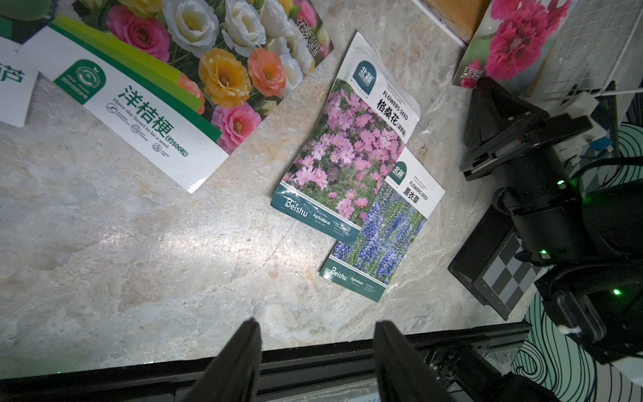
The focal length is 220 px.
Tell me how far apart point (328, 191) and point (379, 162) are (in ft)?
0.219

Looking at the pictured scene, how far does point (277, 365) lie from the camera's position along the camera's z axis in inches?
10.85

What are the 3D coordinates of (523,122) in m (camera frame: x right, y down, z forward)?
(0.211, -0.079, 0.231)

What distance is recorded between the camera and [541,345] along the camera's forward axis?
581mm

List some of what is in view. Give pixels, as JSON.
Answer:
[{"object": "mostly hidden bag", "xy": [11, 83]}]

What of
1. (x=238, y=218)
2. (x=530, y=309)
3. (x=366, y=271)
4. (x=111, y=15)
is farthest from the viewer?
(x=530, y=309)

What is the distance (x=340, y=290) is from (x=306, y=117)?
19.9cm

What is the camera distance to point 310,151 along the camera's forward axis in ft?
0.696

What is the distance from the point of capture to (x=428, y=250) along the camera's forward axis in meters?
0.339

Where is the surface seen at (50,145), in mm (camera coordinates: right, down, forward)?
(-176, -36, 148)

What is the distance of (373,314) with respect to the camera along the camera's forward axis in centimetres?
32.7

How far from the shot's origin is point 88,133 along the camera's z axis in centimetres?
15.4

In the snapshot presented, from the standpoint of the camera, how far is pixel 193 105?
0.172m

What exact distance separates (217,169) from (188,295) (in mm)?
116

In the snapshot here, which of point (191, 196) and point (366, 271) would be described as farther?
point (366, 271)

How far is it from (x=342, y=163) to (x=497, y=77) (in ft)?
0.795

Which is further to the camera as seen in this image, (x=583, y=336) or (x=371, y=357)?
(x=371, y=357)

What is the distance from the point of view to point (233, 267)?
222 mm
